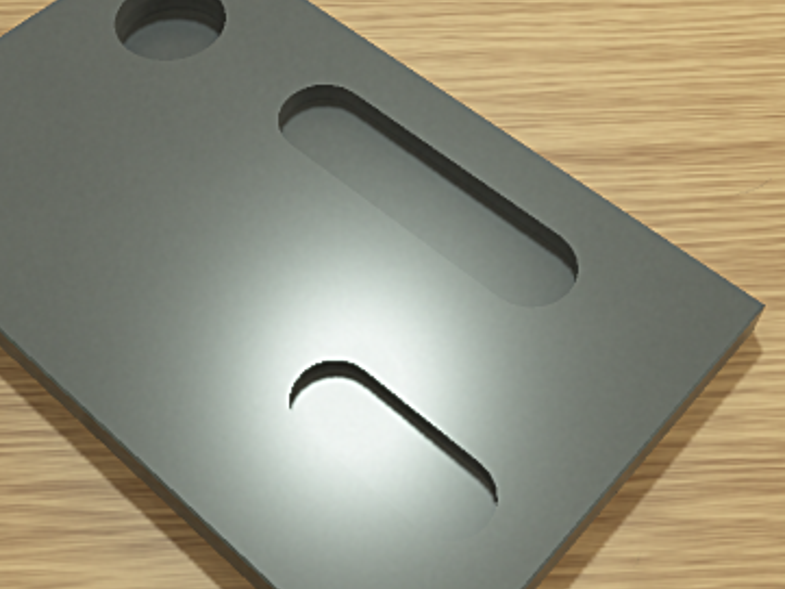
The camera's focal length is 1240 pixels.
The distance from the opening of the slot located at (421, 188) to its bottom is 0.005 m.
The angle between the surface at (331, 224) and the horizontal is 0°.
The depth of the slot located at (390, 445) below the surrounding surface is 0.004 m.
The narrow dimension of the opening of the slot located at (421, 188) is 0.020 m.
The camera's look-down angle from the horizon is 58°.
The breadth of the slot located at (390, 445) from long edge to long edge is 0.017 m.
